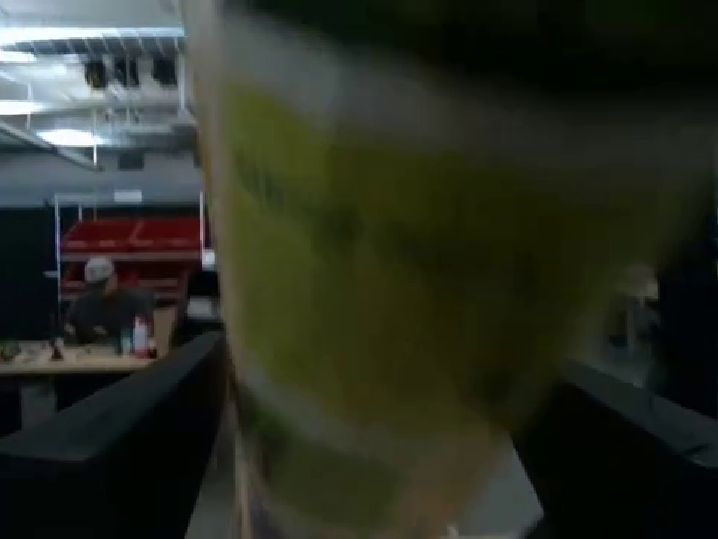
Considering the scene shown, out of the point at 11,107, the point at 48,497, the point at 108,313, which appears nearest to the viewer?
the point at 48,497

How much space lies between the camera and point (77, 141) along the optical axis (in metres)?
4.539

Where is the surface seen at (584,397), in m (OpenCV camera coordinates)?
(0.035, 0.020, 0.078)

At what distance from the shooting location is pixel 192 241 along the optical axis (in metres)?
4.348

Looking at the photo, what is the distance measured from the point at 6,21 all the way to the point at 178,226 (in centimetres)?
203.7

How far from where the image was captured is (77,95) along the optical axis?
4.503 m

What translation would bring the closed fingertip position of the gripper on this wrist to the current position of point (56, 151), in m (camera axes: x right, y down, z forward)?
(-2.956, -1.167, 4.400)

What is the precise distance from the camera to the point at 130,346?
2.563 meters

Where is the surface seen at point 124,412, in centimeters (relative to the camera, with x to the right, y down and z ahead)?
(-3.3, 2.0, 6.6)

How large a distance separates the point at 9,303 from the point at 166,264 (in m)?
1.300

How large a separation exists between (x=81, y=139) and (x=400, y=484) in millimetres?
5394

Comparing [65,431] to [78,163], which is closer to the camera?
[65,431]

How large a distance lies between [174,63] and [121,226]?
5.457 ft

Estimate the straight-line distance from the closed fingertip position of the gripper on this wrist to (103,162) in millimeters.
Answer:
5226

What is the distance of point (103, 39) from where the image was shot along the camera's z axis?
385.7 cm

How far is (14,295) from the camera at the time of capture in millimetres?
3839

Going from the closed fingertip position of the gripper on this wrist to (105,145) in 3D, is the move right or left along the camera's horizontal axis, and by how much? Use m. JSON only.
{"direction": "left", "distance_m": 2.486}

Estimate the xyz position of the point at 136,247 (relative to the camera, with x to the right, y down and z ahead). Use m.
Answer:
(-2.007, -0.196, 4.240)

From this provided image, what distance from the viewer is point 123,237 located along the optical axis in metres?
4.300

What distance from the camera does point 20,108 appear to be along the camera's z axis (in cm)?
438.5

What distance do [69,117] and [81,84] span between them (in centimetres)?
33.9

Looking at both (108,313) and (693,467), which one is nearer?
(693,467)

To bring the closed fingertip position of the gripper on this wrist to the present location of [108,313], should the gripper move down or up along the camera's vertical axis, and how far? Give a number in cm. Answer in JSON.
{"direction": "down", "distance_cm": 23.0}

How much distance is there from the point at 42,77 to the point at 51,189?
1078 mm

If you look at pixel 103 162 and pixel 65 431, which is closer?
pixel 65 431

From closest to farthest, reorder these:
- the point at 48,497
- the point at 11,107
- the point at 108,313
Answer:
the point at 48,497 → the point at 108,313 → the point at 11,107

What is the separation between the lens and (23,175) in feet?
14.557
